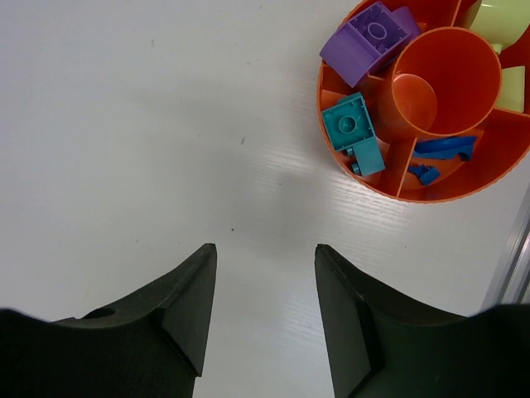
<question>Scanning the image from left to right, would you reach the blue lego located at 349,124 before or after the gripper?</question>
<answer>After.</answer>
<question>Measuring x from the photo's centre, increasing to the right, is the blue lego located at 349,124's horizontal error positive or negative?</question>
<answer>Positive.</answer>
